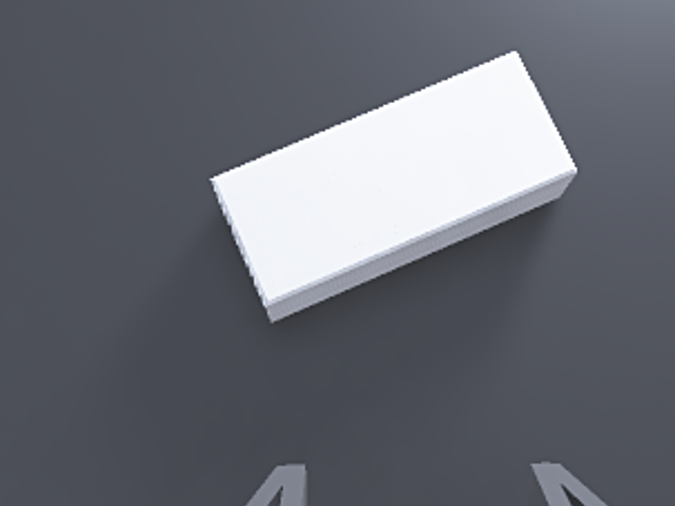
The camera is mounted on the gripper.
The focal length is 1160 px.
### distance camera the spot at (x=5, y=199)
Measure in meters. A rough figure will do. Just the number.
0.44

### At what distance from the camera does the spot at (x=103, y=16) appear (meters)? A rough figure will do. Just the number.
0.45

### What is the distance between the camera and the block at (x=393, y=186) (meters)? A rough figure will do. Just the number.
0.40

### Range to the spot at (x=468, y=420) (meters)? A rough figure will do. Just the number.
0.42

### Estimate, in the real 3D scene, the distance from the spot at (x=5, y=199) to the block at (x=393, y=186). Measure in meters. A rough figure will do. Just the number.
0.15

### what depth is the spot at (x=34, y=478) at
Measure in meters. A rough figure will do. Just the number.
0.41

